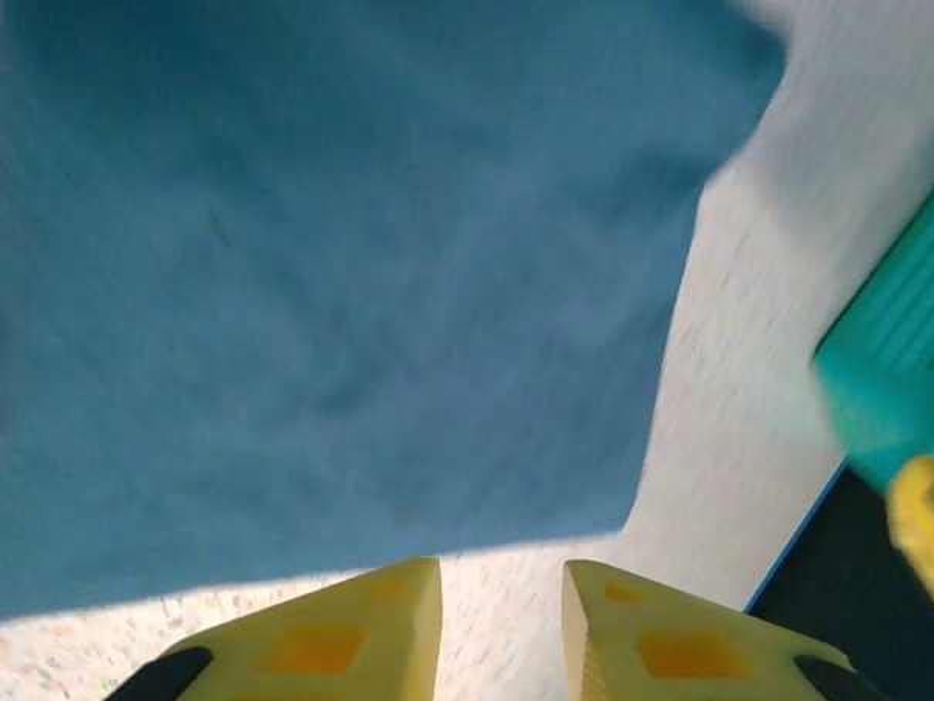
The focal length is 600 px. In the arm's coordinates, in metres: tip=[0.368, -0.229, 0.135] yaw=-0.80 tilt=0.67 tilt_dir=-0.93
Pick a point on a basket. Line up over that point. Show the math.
Basket: pixel (911, 355)
Where the gripper would land: (278, 350)
Offset right in the picture ≈ 0.378 m
Offset up in the picture ≈ -0.120 m
Picture right, in the arm's axes = (cos(yaw), sin(yaw)) = (cos(-0.80), sin(-0.80)) = (0.697, -0.717)
Picture up, in the arm's axes = (-sin(yaw), cos(yaw)) = (0.717, 0.697)
Move = offset right × picture right + offset up × picture up = 0.378 × (0.697, -0.717) + (-0.120) × (0.717, 0.697) = (0.177, -0.355) m
Target = tip + move = (0.368, -0.229) + (0.177, -0.355) = (0.545, -0.584) m
Length of the move = √(0.177² + (-0.355)²) = 0.397 m
Already lined up (within 0.02 m)? 0.397 ≥ 0.02, so no
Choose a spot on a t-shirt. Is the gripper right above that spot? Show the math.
T-shirt: pixel (341, 263)
Where the gripper would land: (278, 350)
Offset right in the picture ≈ 0.021 m
Offset up in the picture ≈ 0.019 m
Picture right, in the arm's axes = (cos(yaw), sin(yaw)) = (cos(-0.80), sin(-0.80)) = (0.697, -0.717)
Picture up, in the arm's axes = (-sin(yaw), cos(yaw)) = (0.717, 0.697)
Move = offset right × picture right + offset up × picture up = 0.021 × (0.697, -0.717) + 0.019 × (0.717, 0.697) = (0.028, -0.002) m
Target = tip + move = (0.368, -0.229) + (0.028, -0.002) = (0.396, -0.231) m
Length of the move = √(0.028² + (-0.002)²) = 0.028 m
Lined up (within 0.02 m)? 0.028 ≥ 0.02, so no
